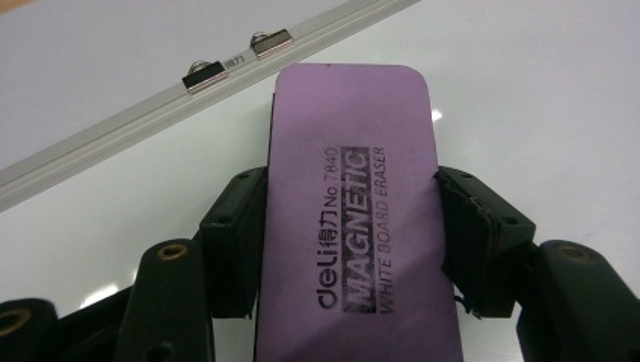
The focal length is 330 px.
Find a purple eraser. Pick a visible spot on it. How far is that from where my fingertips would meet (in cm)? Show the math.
Where the fingertips would meet: at (347, 203), depth ≈ 11.4 cm
Purple eraser: at (358, 305), depth ≈ 7.5 cm
Ahead = object depth − fingertip depth = 7.5 − 11.4 = -3.9 cm
Right of the fingertips ≈ -0.1 cm
Down from the fingertips ≈ 2.1 cm
Straight-line distance = √(ahead² + right² + down²) = √((-3.9)² + (-0.1)² + 2.1²) = 4.4 cm
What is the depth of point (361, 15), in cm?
15.4
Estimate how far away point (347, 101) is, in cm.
9.6
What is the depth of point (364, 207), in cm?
8.4
